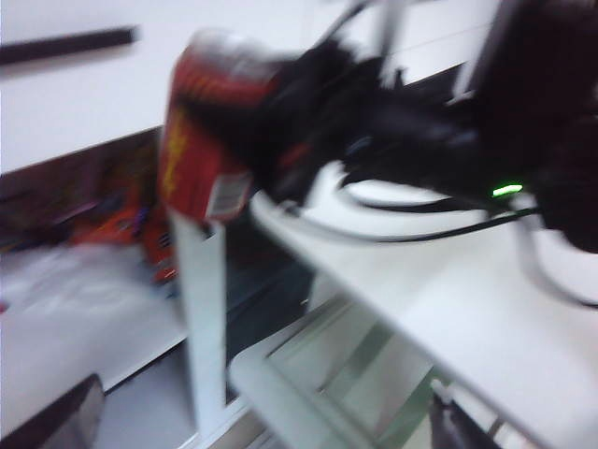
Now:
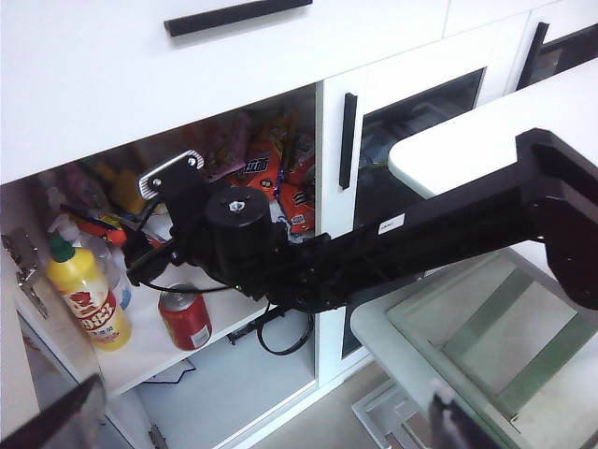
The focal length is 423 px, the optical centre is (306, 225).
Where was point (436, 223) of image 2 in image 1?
moved
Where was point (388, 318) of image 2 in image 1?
[268, 364]
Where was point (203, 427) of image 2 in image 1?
out of view
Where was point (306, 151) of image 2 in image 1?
hidden
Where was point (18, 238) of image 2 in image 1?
out of view
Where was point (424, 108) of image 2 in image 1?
hidden
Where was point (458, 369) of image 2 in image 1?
[339, 415]
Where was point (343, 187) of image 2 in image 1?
[208, 234]
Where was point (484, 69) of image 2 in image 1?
hidden
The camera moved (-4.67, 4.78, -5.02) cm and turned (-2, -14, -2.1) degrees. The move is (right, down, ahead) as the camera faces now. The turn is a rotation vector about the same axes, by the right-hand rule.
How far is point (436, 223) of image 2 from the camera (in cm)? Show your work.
Match in image 1: it moved, so can't triangulate
Estimated depth ≈ 31.9 cm
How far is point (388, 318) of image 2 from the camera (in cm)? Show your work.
Match in image 1: (268, 364)
Lens distortion: small
Corrected for the turn = (268, 364) rotated by (2, 14, 2.1) degrees = (367, 349)
Parallax in y = 349 - 318 = 31 px
Pixels from centre = 349 - 225 = 124 px
Depth = (focal length × move down - pixels from centre × move ahead) / parallax = (423 × 4.78 - 124 × (-5.02)) / 31 = (2021.94 - (-622.48)) / 31 = 2644.42 / 31 = 85.3 cm
